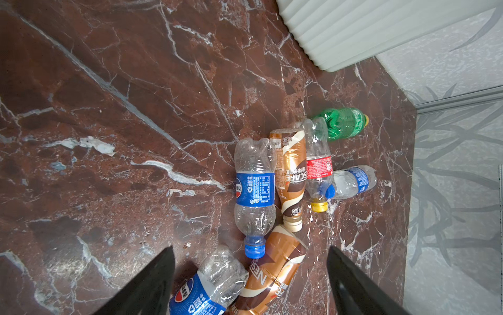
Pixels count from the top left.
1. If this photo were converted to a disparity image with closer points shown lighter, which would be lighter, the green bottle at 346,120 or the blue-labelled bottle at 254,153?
The blue-labelled bottle.
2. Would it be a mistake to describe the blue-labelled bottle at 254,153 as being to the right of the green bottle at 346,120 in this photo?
Yes.
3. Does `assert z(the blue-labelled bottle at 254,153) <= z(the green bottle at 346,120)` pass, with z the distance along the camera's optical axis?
Yes.
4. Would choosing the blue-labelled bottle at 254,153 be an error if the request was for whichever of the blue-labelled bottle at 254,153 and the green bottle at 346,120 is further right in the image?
Yes.
